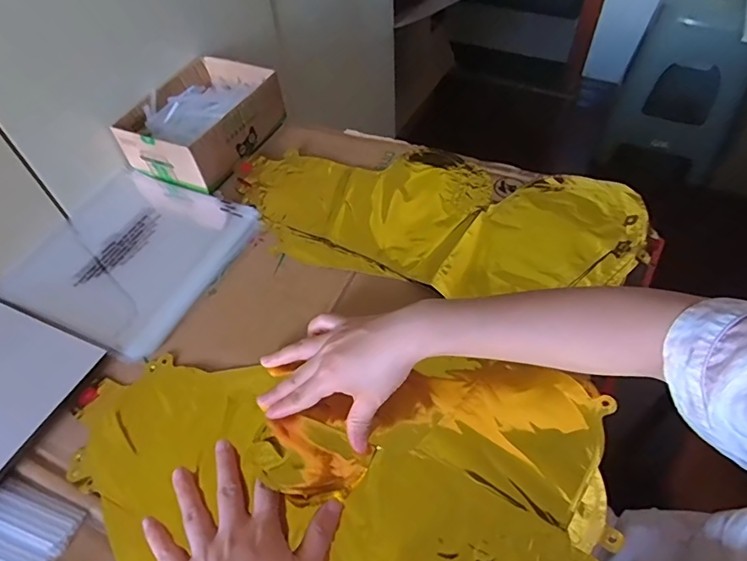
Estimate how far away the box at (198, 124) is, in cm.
64.4
